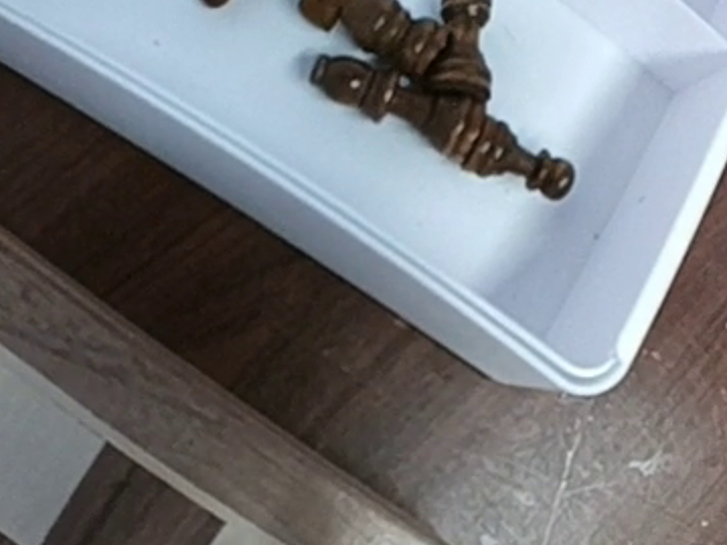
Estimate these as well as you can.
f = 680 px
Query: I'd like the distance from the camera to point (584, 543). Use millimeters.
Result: Approximately 173 millimeters.
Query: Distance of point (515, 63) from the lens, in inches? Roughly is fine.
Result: Point (515, 63) sits about 7 inches away.
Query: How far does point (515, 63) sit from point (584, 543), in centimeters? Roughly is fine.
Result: Best guess: 13 centimeters.
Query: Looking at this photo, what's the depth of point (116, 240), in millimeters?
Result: About 159 millimeters from the camera.
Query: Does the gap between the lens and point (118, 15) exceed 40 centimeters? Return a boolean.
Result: false
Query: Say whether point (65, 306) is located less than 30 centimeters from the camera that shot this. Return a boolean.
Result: true
